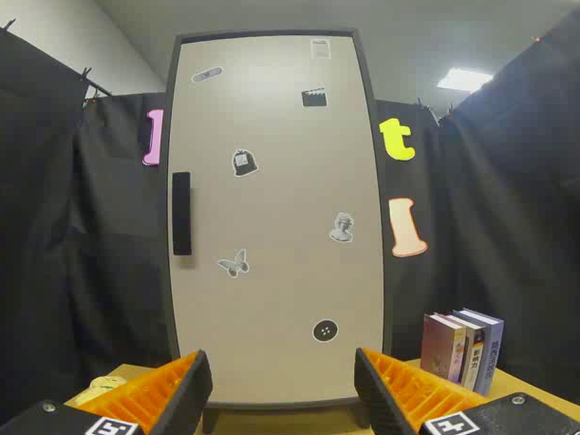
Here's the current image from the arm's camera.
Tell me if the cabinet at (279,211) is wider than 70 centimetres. No.
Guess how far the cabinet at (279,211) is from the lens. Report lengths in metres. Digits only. 0.475
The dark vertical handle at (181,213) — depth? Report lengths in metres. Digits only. 0.458
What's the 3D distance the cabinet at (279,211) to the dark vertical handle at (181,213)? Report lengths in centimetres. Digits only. 15.1
